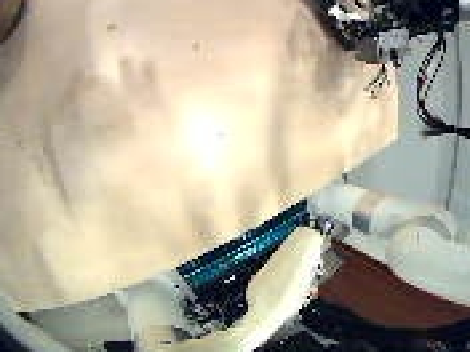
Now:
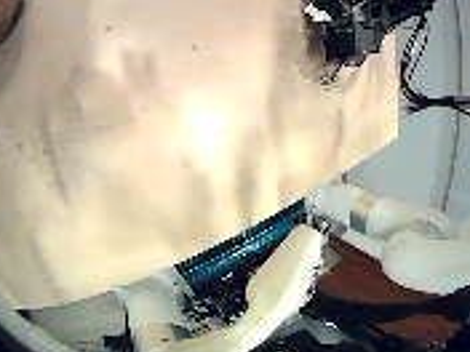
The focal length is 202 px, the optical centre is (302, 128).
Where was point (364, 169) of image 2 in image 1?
[365, 169]
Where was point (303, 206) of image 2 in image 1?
[304, 207]
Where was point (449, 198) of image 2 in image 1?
[453, 197]
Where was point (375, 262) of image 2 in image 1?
[376, 265]
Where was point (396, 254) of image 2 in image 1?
[399, 254]
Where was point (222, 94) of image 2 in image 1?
[223, 95]
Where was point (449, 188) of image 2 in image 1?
[452, 187]
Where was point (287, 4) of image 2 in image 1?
[286, 4]
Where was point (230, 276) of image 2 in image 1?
[233, 278]
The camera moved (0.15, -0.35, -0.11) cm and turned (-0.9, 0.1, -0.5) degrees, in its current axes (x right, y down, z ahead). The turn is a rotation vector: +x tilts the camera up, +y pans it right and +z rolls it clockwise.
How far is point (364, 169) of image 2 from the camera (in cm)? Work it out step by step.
Same point in image 1: (365, 169)
Lens distortion: small
Corrected for the turn = (365, 169) rotated by (0.9, -0.1, 0.5) degrees = (364, 166)
Shift in y = 166 - 169 = -3 px, too small to triangulate
Depth ≈ 143.4 cm
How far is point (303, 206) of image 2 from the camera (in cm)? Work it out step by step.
Same point in image 1: (304, 207)
Lens distortion: small
Corrected for the turn = (304, 207) rotated by (0.9, -0.1, 0.5) degrees = (303, 203)
Shift in y = 203 - 206 = -3 px, too small to triangulate
Depth ≈ 48.3 cm
